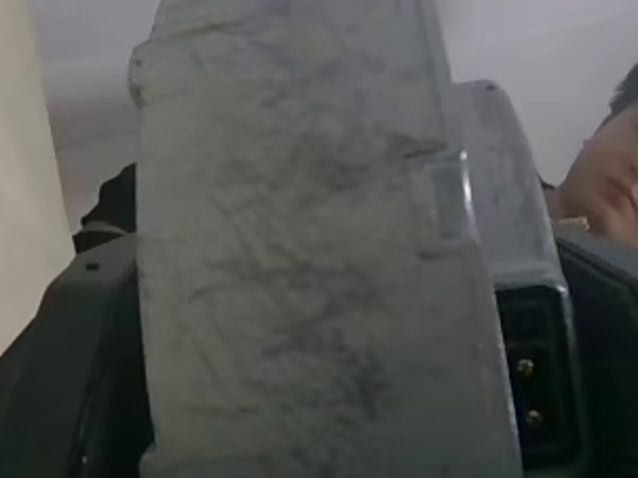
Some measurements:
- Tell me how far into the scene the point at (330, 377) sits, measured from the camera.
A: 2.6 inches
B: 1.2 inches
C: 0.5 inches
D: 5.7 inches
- A
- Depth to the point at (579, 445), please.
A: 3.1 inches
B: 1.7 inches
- A
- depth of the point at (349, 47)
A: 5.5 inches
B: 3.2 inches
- B
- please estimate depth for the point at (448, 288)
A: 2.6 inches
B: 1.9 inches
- A
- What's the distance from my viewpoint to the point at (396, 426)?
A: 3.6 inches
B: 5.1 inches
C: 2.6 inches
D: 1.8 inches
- C
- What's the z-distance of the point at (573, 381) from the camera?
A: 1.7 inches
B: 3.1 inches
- B
